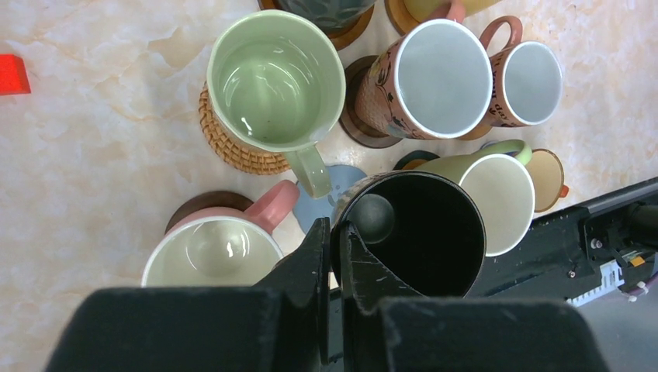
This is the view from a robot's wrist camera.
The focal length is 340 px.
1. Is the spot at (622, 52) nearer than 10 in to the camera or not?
No.
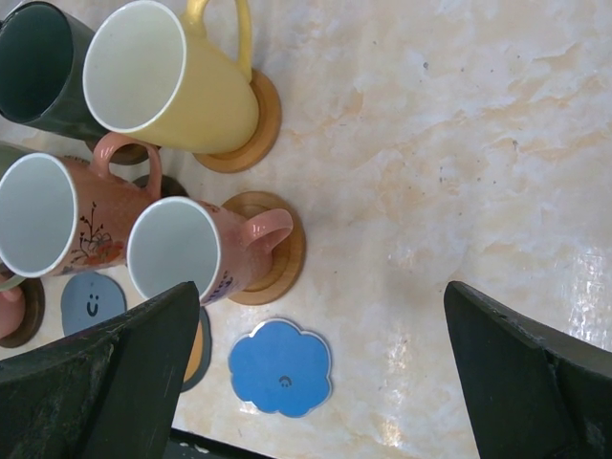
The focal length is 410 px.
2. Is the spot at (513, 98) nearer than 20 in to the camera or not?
Yes.
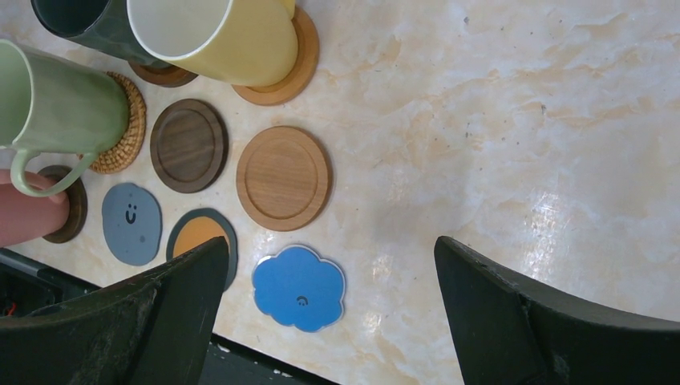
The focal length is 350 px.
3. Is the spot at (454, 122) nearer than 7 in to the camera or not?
No.
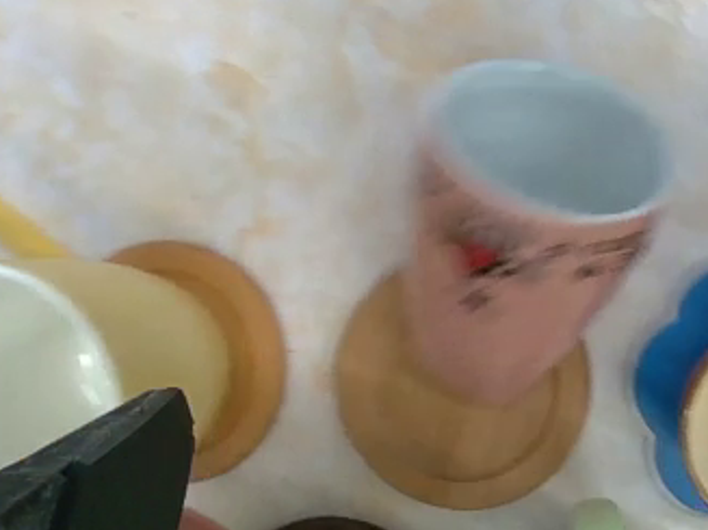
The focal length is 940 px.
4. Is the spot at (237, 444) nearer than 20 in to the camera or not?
Yes.
